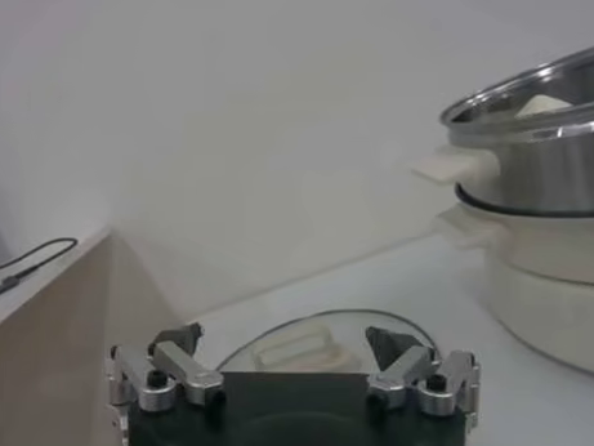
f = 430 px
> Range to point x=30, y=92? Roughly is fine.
approx. 26 inches
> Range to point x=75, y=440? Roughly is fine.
approx. 31 inches
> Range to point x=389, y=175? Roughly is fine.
approx. 27 inches
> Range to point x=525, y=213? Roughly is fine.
approx. 13 inches
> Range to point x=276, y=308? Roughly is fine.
approx. 26 inches
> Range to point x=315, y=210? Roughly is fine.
approx. 27 inches
